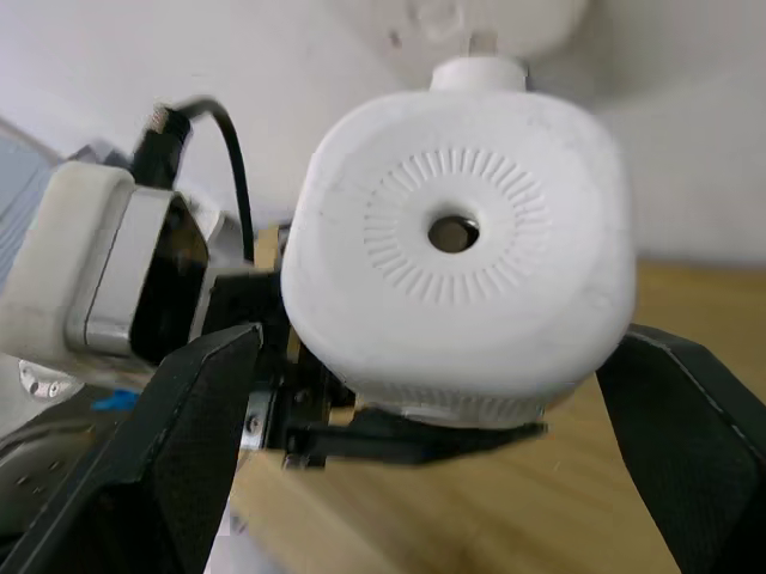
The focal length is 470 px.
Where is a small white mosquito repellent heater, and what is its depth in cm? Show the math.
Location: (459, 272)
Edge pixels: (340, 378), (590, 118)
Span in pixels = sqrt((590 - 340)**2 + (378 - 118)**2) = 361 px
Real span ~ 6.2 cm
Depth = focal length * real span / span in pixels = 470 * 6.2 / 361 = 8.1 cm
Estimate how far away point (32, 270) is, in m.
0.098
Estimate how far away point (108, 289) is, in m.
0.101
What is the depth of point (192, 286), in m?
0.130
